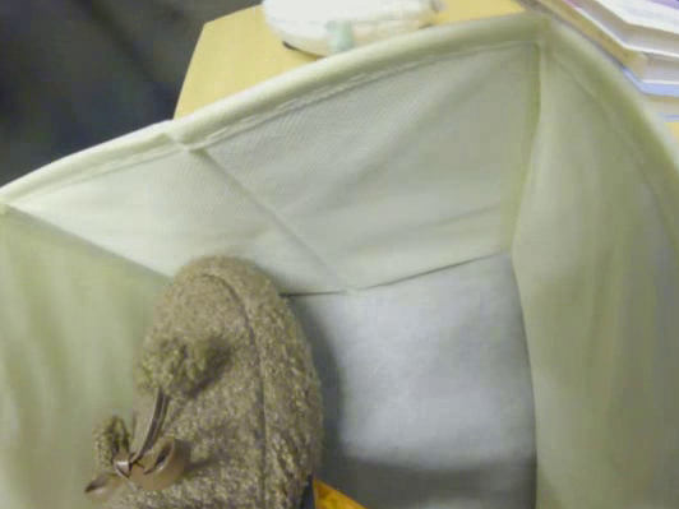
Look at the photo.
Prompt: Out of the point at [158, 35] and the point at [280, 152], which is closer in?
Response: point at [280, 152]

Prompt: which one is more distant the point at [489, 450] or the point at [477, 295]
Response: point at [477, 295]

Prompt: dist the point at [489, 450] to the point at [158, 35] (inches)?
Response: 27.3

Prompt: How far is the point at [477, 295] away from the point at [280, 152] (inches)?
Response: 5.9

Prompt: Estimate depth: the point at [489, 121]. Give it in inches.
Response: 4.6

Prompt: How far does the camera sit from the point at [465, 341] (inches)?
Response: 8.3

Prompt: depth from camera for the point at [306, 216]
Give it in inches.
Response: 6.2

